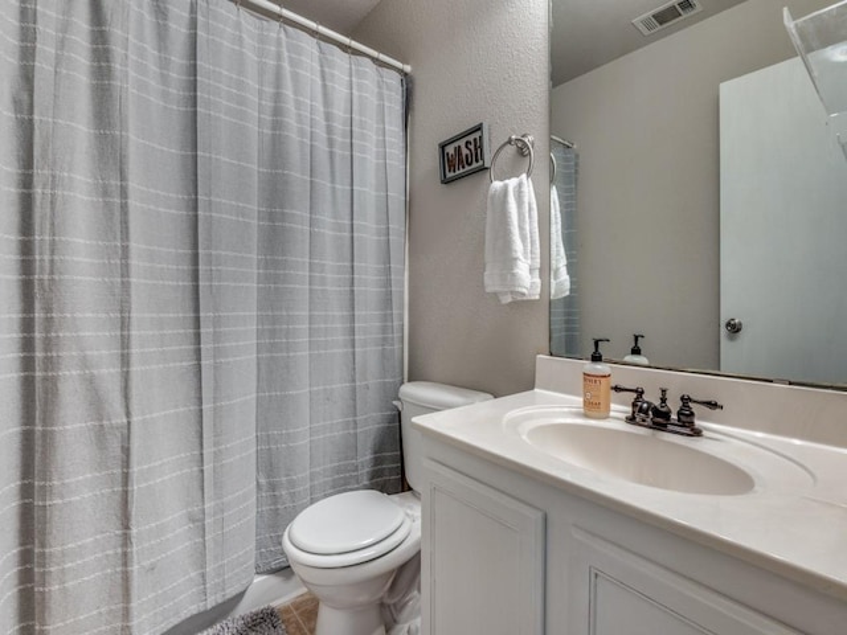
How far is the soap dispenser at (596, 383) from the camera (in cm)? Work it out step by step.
Endpoints: (596, 337), (596, 419)
Physical size ≈ 20.0 cm
Size in pixels = 419 - 337 = 82 px
Focal length ≈ 400 px
Depth = focal length * physical size / size in pixels = 400 * 20.0 / 82 = 97.6 cm
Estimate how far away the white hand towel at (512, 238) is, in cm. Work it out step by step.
Endpoints: (512, 176), (512, 302)
Physical size ≈ 37.3 cm
Size in pixels = 302 - 176 = 126 px
Depth = focal length * physical size / size in pixels = 400 * 37.3 / 126 = 118.4 cm
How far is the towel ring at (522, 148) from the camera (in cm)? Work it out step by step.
Endpoints: (527, 133), (527, 176)
Physical size ≈ 13.5 cm
Size in pixels = 176 - 133 = 43 px
Depth = focal length * physical size / size in pixels = 400 * 13.5 / 43 = 125.6 cm
